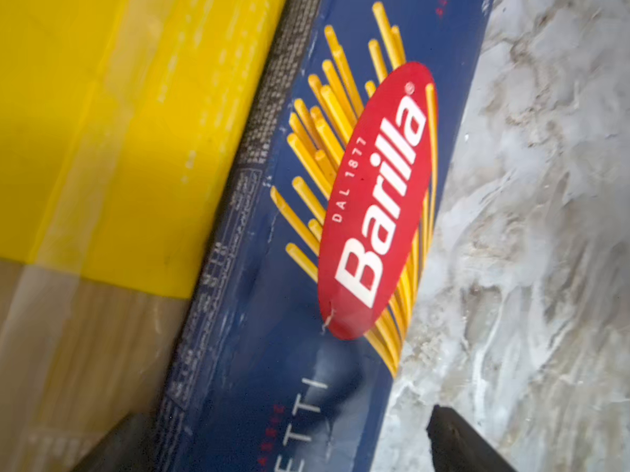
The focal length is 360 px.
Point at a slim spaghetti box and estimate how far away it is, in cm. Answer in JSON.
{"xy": [283, 373], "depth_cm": 10.1}
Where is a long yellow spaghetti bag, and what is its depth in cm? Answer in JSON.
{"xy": [8, 194], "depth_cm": 7.8}
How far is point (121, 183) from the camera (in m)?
0.088
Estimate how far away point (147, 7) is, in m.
0.090
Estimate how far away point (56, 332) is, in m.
0.083
